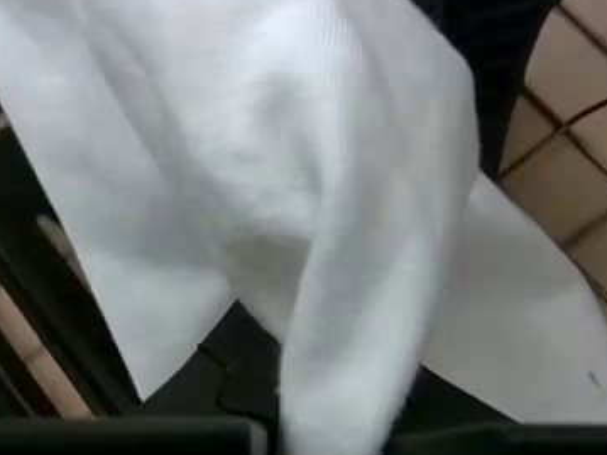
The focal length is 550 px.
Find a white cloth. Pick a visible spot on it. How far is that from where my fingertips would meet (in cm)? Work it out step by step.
Where the fingertips would meet: pixel (281, 315), depth ≈ 11.0 cm
White cloth: pixel (246, 197), depth ≈ 8.0 cm
Ahead = object depth − fingertip depth = 8.0 − 11.0 = -3.0 cm
Right of the fingertips ≈ -0.8 cm
Down from the fingertips ≈ -2.2 cm
Straight-line distance = √(ahead² + right² + down²) = √((-3.0)² + (-0.8)² + (-2.2)²) = 3.8 cm
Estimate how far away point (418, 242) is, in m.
0.073
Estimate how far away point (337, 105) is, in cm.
7.2
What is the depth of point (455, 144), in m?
0.079
